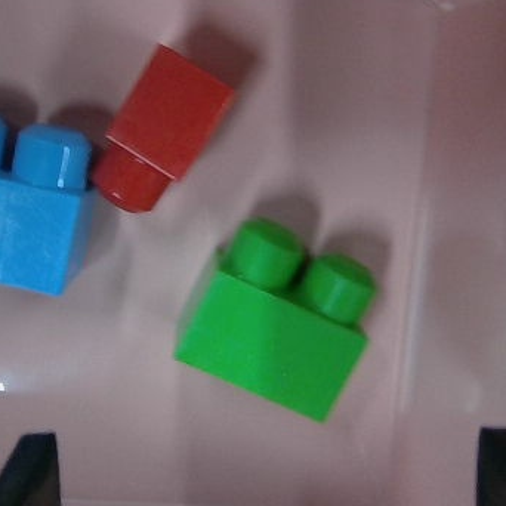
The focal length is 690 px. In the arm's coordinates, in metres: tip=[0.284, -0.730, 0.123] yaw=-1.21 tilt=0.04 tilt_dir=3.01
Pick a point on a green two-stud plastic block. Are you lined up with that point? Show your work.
Green two-stud plastic block: pixel (271, 320)
Where the gripper would land: (252, 328)
Offset right in the image ≈ 0.007 m
Offset up in the image ≈ 0.003 m
Image right, in the arm's axes = (cos(yaw), sin(yaw)) = (cos(-1.21), sin(-1.21)) = (0.353, -0.936)
Image up, in the arm's axes = (-sin(yaw), cos(yaw)) = (0.936, 0.353)
Move = offset right · image right + offset up · image up = 0.007 · (0.353, -0.936) + 0.003 · (0.936, 0.353) = (0.005, -0.005) m
Target = tip + move = (0.284, -0.730) + (0.005, -0.005) = (0.289, -0.735) m
Distance to move = √(0.005² + (-0.005)²) = 0.007 m
Lined up (within 0.02 m)? 0.007 < 0.02, so yes
